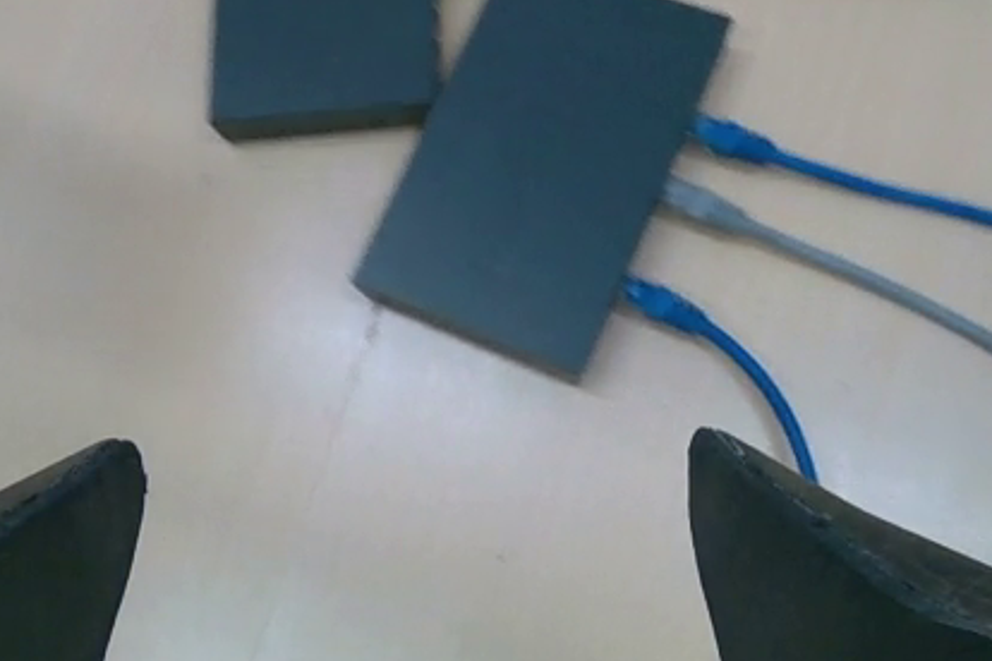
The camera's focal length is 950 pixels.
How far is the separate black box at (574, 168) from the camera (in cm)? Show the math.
Physical span ~ 9.9 cm
Edge pixels: (433, 107), (655, 204)
Apparent span = sqrt((655 - 433)**2 + (204 - 107)**2) = 242 px
Depth = focal length * physical span / apparent span = 950 * 9.9 / 242 = 38.9 cm
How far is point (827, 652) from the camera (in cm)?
9.7
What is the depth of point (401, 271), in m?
0.379
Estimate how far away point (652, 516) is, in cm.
36.5
